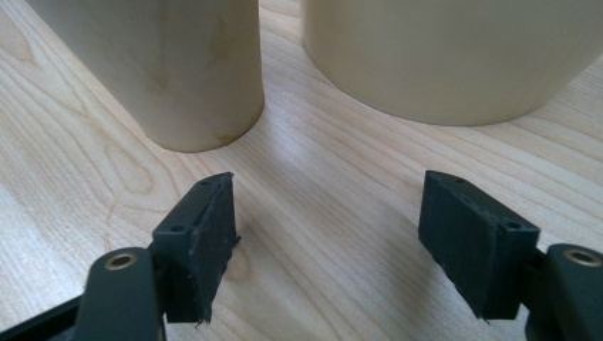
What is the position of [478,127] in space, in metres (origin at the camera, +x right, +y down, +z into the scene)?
(0.075, -0.018, 0.130)

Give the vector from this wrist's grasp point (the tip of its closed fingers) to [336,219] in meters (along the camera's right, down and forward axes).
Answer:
(0.004, 0.011, -0.003)

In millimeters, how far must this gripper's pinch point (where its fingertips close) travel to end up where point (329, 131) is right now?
28

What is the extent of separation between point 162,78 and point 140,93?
11mm

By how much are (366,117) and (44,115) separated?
0.139m

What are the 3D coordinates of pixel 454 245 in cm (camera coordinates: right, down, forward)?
(3.7, 1.8, 7.5)

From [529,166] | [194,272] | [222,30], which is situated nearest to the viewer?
[194,272]

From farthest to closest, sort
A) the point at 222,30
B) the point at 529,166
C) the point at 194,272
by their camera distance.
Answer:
the point at 529,166 > the point at 222,30 > the point at 194,272

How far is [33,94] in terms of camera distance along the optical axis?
0.140 metres

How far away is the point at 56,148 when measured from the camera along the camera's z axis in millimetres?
124

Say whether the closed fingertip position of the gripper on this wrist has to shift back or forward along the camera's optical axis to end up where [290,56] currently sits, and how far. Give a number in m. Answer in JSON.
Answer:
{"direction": "forward", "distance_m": 0.040}

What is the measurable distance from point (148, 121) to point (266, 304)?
0.240 feet

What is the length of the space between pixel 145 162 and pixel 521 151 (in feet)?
0.491

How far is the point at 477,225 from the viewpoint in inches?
2.61

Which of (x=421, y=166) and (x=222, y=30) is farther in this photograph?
(x=421, y=166)

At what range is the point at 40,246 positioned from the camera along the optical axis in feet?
0.341

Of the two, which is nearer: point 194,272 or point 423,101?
point 194,272

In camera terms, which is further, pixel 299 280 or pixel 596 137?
pixel 596 137

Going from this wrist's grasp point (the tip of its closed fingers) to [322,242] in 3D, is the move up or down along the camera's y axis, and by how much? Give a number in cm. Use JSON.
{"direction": "down", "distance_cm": 1.8}

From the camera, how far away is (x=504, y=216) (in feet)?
0.207

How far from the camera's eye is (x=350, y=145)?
0.125m

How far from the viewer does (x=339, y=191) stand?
4.52 inches

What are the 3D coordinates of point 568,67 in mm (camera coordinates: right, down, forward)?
(96, -37, 110)

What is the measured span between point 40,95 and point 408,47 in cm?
15.9

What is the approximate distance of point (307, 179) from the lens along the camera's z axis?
0.385 ft

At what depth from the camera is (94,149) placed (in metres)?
0.124

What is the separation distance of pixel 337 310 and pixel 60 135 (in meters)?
0.130
